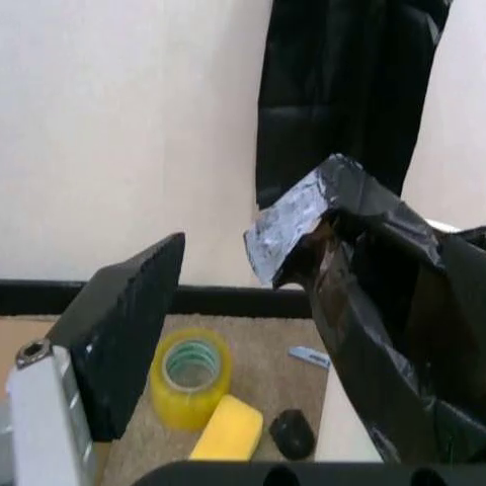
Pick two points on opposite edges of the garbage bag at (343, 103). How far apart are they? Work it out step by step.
Actual size: about 21.8 cm
Endpoints: (258, 103), (422, 103)
Size in pixels = 422 - 258 = 164 px
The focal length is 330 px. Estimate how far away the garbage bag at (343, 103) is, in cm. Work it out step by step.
Distance = focal length * actual size / size in pixels = 330 * 21.8 / 164 = 43.9 cm
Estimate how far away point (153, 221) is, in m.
0.55
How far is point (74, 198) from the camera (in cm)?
51.2
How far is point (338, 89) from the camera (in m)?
0.49
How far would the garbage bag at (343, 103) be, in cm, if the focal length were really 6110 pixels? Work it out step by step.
Distance = focal length * actual size / size in pixels = 6110 * 21.8 / 164 = 812.2 cm
